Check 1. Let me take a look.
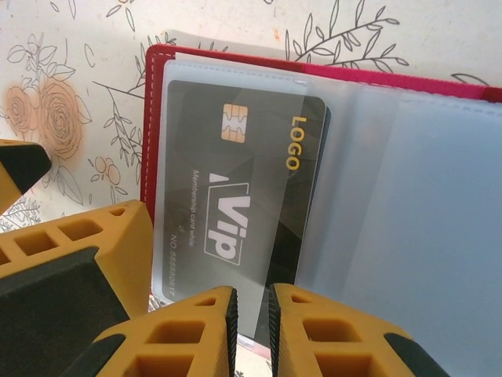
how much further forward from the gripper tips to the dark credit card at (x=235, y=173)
20 mm
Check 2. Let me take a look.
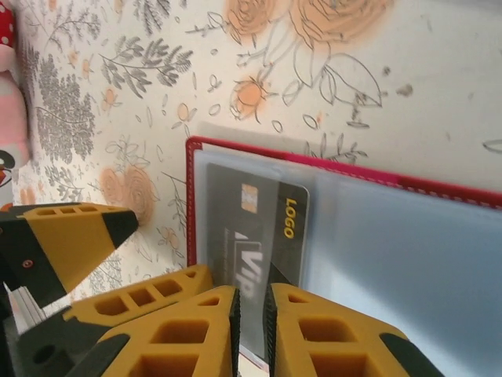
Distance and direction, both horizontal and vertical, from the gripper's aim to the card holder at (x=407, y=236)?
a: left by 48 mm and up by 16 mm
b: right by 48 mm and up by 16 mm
b
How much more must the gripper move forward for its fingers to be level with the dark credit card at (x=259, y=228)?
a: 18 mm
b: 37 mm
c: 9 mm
b
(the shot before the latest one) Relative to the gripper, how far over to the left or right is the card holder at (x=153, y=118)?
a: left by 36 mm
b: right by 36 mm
a
